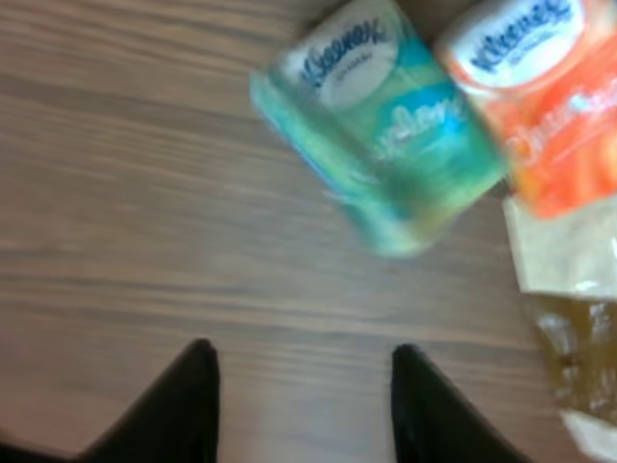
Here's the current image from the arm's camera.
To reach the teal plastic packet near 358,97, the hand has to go right.
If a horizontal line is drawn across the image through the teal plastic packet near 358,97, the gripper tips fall below it.
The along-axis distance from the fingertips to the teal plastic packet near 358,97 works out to 8.1 cm.
